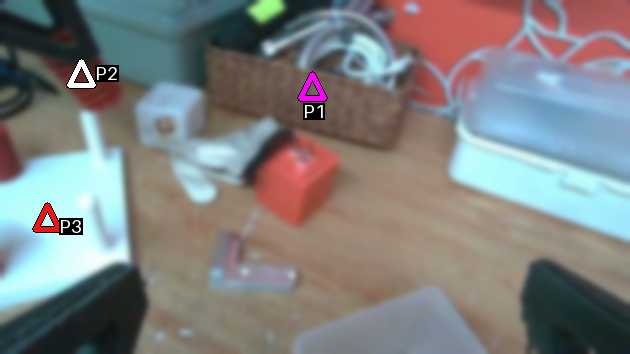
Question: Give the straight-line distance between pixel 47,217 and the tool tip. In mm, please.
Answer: 355

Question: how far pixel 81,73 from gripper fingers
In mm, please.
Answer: 241

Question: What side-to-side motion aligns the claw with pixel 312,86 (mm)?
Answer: 28 to the left

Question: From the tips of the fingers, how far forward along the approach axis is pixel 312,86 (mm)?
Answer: 391

